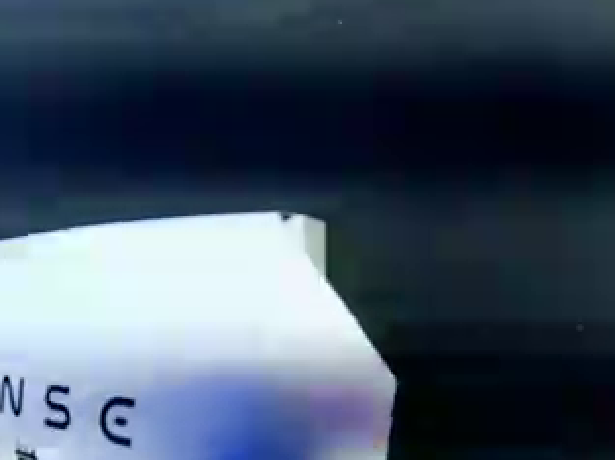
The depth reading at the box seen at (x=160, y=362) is 0.12 m.
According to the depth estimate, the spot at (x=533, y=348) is 0.13 m from the camera.
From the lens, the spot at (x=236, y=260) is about 0.12 m away.
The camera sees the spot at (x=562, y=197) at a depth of 0.13 m.
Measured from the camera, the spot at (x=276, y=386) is 0.11 m away.
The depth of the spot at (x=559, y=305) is 0.13 m.
